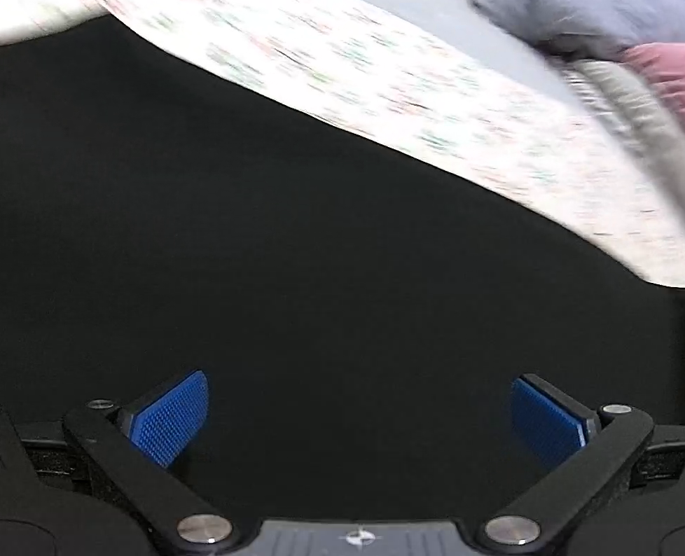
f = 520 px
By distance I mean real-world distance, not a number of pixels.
The straight-line distance between the point at (457,99) and the point at (464,554) is 51.1 centimetres.
In the real scene, the point at (578,45) and the point at (79,470) are separated by 103.8 centimetres, point to point.
Comparing how far the point at (76,164) and the point at (578,45) are from the camera, the farther is the point at (578,45).
Of the point at (464,554) and the point at (457,99), the more remote from the camera is the point at (457,99).
The distance between the lens and the point at (527,141) is 52.9 centimetres.
Checking the point at (79,470) against the point at (19,300), the one with less depth is the point at (79,470).
Measured point to point, the point at (527,141) and the point at (19,300) are 51.3 centimetres apart.
